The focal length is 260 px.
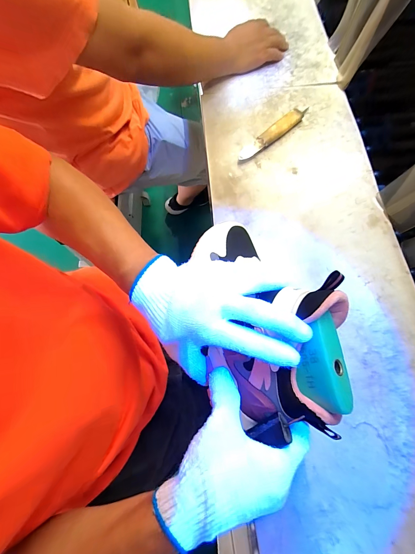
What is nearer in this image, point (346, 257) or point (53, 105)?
point (346, 257)

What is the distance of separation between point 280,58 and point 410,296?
56.2cm

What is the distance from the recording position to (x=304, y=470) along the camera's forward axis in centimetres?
32.3

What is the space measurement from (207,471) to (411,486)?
28.1cm

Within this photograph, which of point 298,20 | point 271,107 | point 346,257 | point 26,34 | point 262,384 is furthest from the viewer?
point 298,20

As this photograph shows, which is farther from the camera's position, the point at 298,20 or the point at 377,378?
the point at 298,20

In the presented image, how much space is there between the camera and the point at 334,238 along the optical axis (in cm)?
43.1

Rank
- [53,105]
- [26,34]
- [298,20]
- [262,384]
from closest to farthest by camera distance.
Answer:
1. [262,384]
2. [26,34]
3. [53,105]
4. [298,20]

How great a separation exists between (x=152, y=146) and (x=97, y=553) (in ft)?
2.44

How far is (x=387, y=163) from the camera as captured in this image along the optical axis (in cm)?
55.5

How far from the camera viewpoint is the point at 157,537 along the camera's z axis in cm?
21.9

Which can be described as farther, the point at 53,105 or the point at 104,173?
the point at 104,173

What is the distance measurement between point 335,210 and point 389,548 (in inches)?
17.74

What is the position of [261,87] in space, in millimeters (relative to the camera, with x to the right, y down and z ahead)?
(113, -399, 544)

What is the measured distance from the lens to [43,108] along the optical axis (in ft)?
1.49

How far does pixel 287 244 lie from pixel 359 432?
0.28 metres

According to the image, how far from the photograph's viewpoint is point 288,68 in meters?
0.57

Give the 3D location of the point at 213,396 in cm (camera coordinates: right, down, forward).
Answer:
(0.6, 12.7, 27.4)

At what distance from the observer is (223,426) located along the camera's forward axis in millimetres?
249

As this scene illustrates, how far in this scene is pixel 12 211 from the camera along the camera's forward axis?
0.863 ft

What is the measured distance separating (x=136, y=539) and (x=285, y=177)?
51.7 centimetres

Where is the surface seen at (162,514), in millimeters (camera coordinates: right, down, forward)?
(-39, 203, 222)

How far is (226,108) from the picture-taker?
525mm
